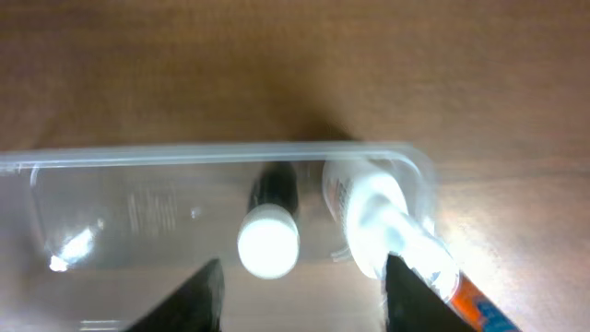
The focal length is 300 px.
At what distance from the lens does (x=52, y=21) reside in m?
0.234

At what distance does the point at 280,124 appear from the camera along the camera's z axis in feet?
0.821

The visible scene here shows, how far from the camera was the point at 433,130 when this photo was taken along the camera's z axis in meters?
0.252

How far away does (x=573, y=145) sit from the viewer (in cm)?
25.6

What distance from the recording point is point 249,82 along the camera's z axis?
0.800 ft

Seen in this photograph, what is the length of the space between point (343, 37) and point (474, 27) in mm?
105

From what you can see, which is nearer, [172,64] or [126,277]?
[172,64]

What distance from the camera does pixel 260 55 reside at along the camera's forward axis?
0.240 metres

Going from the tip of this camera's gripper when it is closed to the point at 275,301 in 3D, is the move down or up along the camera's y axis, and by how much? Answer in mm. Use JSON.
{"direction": "down", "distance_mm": 95}

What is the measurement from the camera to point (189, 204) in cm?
26.3

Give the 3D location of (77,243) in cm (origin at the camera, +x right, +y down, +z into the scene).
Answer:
(-19.6, 7.1, 27.1)

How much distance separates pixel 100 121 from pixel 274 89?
14.8 centimetres

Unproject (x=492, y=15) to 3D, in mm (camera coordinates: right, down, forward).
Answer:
(159, -119, 235)

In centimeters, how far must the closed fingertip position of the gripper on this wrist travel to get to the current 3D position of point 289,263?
5.6

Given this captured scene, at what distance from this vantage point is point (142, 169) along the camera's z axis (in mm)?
257

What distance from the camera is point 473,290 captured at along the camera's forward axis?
0.870 feet

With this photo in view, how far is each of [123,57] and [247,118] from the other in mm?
111

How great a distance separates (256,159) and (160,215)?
3.95 inches

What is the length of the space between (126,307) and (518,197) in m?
0.377

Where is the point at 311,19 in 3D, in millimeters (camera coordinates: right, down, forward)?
(15, -114, 235)

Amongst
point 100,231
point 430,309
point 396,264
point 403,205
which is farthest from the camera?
point 100,231

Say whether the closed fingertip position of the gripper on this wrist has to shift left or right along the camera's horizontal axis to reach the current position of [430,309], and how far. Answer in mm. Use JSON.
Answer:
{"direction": "right", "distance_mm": 30}

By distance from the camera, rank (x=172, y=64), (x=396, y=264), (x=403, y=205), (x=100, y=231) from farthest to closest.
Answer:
(x=100, y=231) → (x=172, y=64) → (x=403, y=205) → (x=396, y=264)

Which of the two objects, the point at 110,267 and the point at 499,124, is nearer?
the point at 499,124

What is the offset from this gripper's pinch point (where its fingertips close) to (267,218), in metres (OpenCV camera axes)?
(-0.012, -0.009, 0.053)

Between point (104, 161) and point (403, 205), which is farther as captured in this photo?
point (104, 161)

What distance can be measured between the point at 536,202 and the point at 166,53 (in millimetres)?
345
